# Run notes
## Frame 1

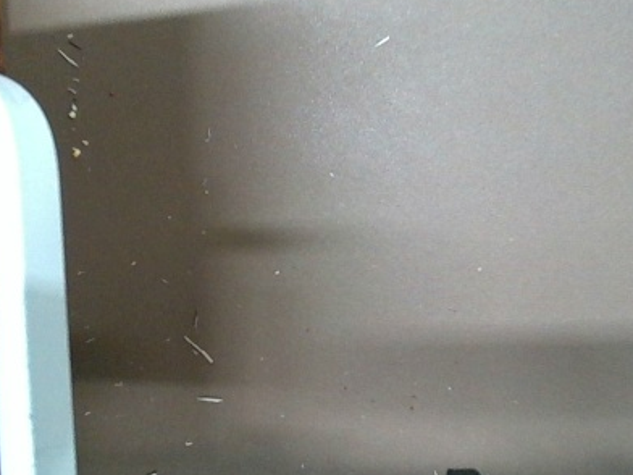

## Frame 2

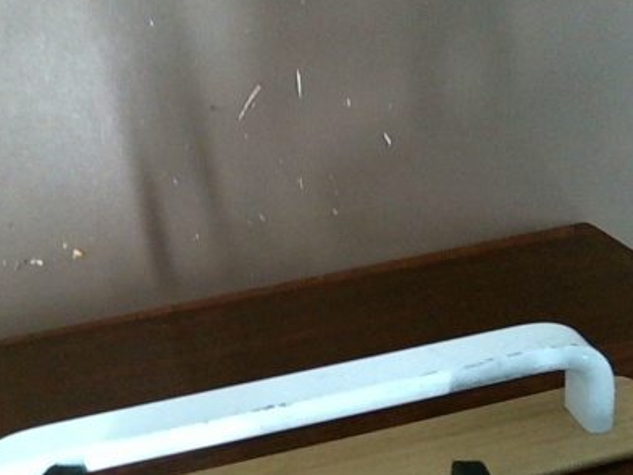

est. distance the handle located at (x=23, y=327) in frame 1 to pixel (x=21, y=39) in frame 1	22.5 centimetres
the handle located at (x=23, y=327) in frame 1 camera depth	10.4 centimetres
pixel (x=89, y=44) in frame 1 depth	27.7 centimetres
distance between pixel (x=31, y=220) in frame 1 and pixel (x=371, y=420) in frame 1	18.9 centimetres
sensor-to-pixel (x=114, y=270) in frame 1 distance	28.2 centimetres
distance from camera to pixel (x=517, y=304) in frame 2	26.6 centimetres
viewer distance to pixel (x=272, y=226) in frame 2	29.8 centimetres
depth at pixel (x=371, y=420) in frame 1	26.1 centimetres
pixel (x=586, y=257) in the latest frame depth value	29.7 centimetres
